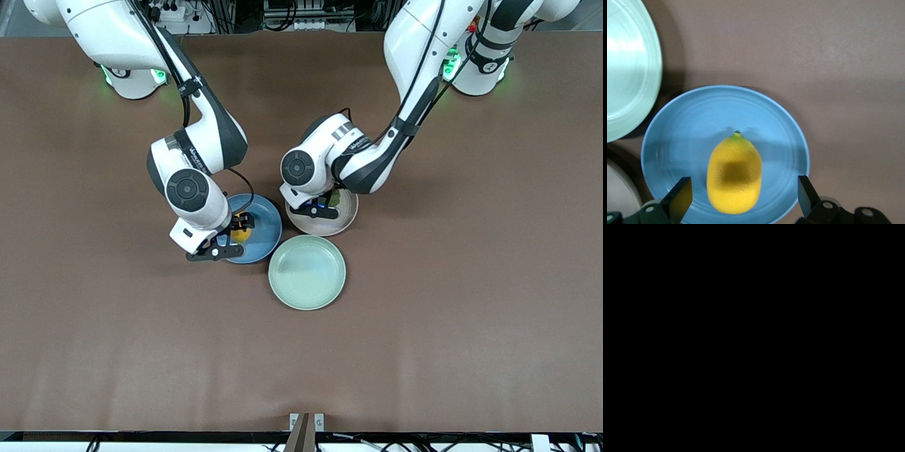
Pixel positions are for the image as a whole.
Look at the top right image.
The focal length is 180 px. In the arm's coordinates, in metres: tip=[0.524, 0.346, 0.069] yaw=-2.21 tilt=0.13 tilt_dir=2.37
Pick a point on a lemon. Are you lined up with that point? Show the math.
Lemon: pixel (734, 175)
Going straight down, the gripper lands at: (746, 171)
Error right in the image ≈ -0.011 m
Error up in the image ≈ -0.002 m
Image right, in the arm's axes = (cos(yaw), sin(yaw)) = (cos(-2.21), sin(-2.21)) = (-0.597, -0.803)
Image up, in the arm's axes = (-sin(yaw), cos(yaw)) = (0.803, -0.597)
Move = error right · image right + error up · image up = -0.011 · (-0.597, -0.803) + (-0.002) · (0.803, -0.597) = (0.005, 0.010) m
Target = tip + move = (0.524, 0.346) + (0.005, 0.010) = (0.529, 0.356) m
Length of the move = √(0.005² + 0.010²) = 0.011 m
Lined up (within 0.02 m)? 0.011 < 0.02, so yes
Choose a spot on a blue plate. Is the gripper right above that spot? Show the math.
Blue plate: pixel (676, 140)
Going straight down, the gripper lands at: (746, 171)
Error right in the image ≈ -0.087 m
Error up in the image ≈ 0.014 m
Image right, in the arm's axes = (cos(yaw), sin(yaw)) = (cos(-2.21), sin(-2.21)) = (-0.597, -0.803)
Image up, in the arm's axes = (-sin(yaw), cos(yaw)) = (0.803, -0.597)
Move = error right · image right + error up · image up = -0.087 · (-0.597, -0.803) + 0.014 · (0.803, -0.597) = (0.063, 0.062) m
Target = tip + move = (0.524, 0.346) + (0.063, 0.062) = (0.587, 0.408) m
Length of the move = √(0.063² + 0.062²) = 0.088 m
Lined up (within 0.02 m)? 0.088 ≥ 0.02, so no
